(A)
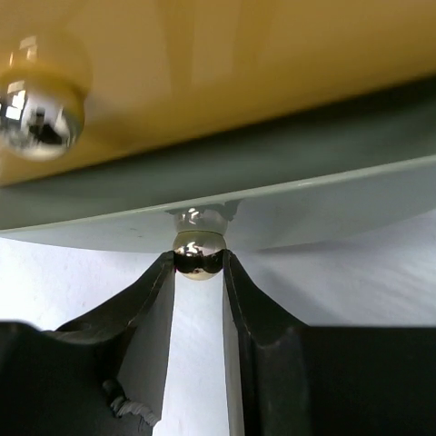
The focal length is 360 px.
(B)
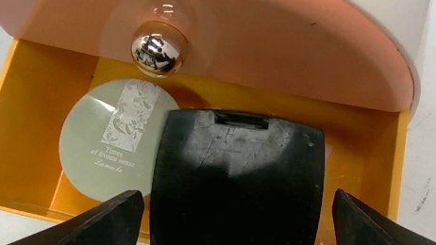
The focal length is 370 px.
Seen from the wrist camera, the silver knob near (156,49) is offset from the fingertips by 32 millimeters left.
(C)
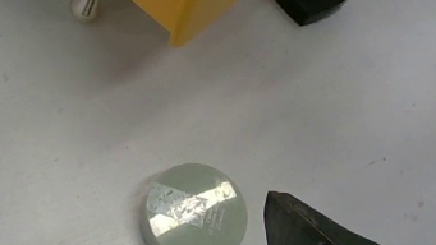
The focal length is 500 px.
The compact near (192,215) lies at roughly 362 millimeters from the camera.
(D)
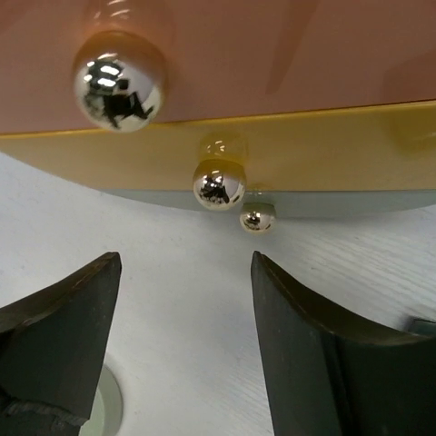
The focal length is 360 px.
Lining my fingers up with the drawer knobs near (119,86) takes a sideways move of 12 millimeters left.
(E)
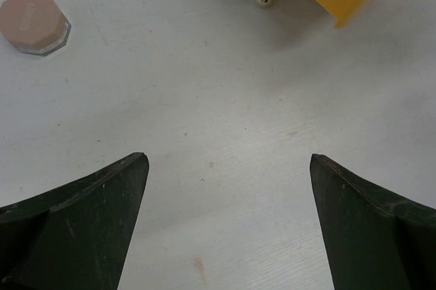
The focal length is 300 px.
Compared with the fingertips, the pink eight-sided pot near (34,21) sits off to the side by 220 millimeters left.
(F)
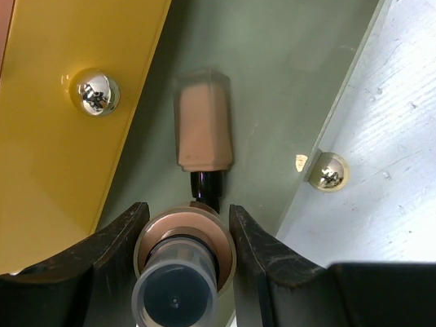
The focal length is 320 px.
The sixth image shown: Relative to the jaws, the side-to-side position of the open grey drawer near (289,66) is 70 millimeters right.
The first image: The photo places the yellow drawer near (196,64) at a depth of 91 millimeters.
